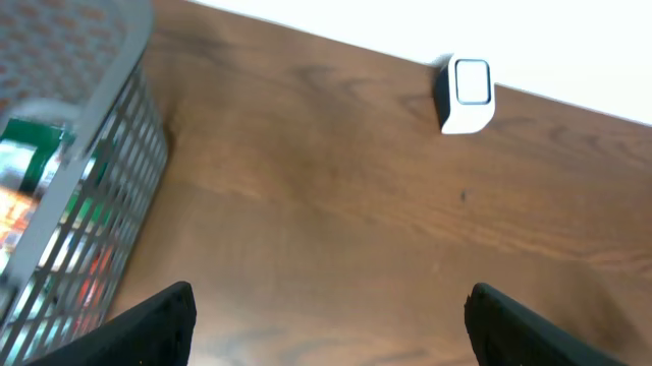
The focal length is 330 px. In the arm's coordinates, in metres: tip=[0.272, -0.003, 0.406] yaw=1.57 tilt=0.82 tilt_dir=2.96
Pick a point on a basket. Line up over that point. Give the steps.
Basket: at (73, 41)
Where the gripper would land: (270, 300)
Offset right in the picture: about -0.234 m
Offset up in the picture: about 0.257 m
Picture right, in the arm's axes = (cos(yaw), sin(yaw)) = (cos(1.57), sin(1.57)) = (0.001, 1.000)
Picture up, in the arm's axes = (-sin(yaw), cos(yaw)) = (-1.000, 0.001)
Move = offset right * picture right + offset up * picture up = -0.234 * (0.001, 1.000) + 0.257 * (-1.000, 0.001) = (-0.257, -0.234) m
Goal = tip + move = (0.272, -0.003) + (-0.257, -0.234) = (0.015, -0.237) m
Length of the move = sqrt((-0.257)^2 + (-0.234)^2) = 0.348 m
Lined up to begin with (within 0.02 m)? 0.348 >= 0.02, so no
